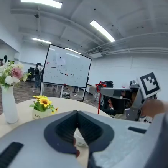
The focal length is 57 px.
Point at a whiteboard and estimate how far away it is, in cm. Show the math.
Position in the image: (67, 68)
Edges: (62, 84), (71, 51)
Span in pixels = √((71 - 62)² + (84 - 51)²) = 34 px
Physical span ≈ 84.3 cm
Distance = focal length · physical span / span in pixels = 57 · 84.3 / 34 = 141.3 cm
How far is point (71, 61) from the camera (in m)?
1.378
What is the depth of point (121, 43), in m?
2.313
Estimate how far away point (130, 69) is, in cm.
216.8
